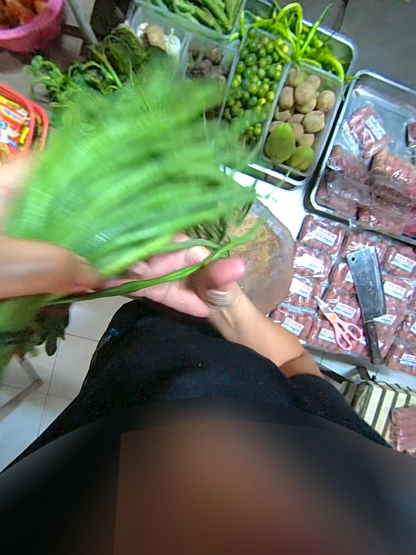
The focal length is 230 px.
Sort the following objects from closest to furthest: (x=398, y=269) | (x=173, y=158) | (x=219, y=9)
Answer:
1. (x=173, y=158)
2. (x=219, y=9)
3. (x=398, y=269)

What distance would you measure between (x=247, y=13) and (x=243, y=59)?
159mm

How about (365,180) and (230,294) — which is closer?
(230,294)

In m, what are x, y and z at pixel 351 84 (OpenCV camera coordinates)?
(0.388, -0.521, 0.628)

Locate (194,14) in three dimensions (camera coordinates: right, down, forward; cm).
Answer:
(-3.4, -65.0, 57.6)

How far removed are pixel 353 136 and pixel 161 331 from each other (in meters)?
0.753

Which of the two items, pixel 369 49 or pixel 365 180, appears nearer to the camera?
pixel 365 180

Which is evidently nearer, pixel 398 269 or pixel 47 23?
pixel 47 23

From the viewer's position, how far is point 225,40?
22.83 inches

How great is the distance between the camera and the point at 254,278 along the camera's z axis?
2.080 ft

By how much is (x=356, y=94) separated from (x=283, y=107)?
0.248 m

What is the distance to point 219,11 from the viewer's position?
57.6 centimetres

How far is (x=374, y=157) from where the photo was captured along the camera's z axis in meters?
0.682

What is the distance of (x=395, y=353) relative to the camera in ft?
2.471

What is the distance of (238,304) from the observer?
286mm

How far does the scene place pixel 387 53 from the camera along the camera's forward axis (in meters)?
1.036

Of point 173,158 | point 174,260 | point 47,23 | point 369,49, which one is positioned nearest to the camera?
point 173,158

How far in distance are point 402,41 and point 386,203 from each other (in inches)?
35.42

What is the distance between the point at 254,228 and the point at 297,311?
30.6 cm

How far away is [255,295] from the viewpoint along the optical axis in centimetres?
63.8

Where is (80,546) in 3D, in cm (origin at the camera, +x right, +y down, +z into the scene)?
(-16.8, 35.3, 30.5)

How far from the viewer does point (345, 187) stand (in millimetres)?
645

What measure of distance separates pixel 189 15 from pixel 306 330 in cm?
89.9
